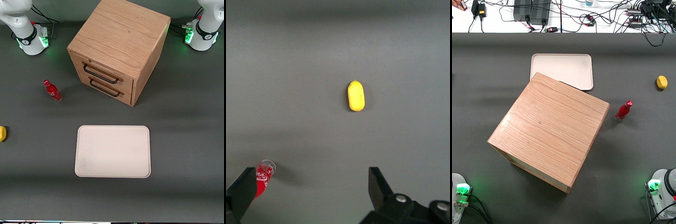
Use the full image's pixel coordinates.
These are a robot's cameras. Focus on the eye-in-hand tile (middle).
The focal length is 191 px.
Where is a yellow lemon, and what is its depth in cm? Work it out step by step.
Pixel: (355, 96)
Endpoints: (354, 80), (357, 111)
Size in the image = √((357 − 354)² + (111 − 80)²) = 31 px
Real size ≈ 9.0 cm
Distance from the camera = focal length × real size ÷ size in the image = 191 × 9.0 ÷ 31 = 55.5 cm
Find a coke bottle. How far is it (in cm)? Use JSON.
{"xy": [264, 178], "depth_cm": 52.6}
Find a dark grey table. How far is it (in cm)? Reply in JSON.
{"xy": [310, 50], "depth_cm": 55.7}
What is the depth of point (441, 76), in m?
0.569
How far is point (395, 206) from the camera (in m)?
0.089
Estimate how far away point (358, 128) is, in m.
0.593
